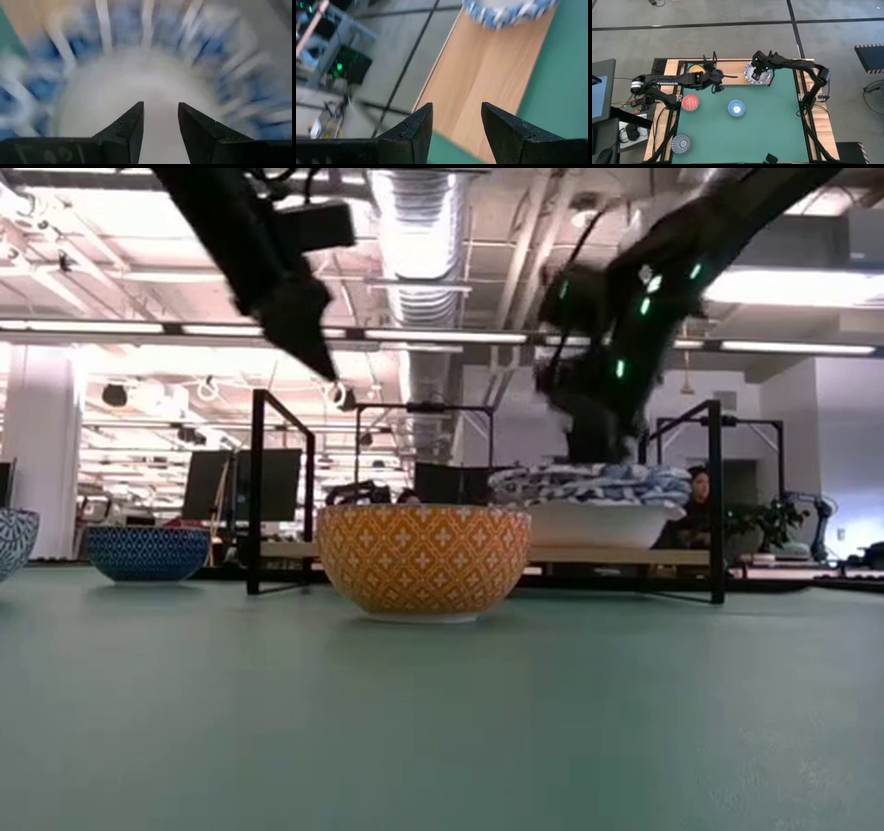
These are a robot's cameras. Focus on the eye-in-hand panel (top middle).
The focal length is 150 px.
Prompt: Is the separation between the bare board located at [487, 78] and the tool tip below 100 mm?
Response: no

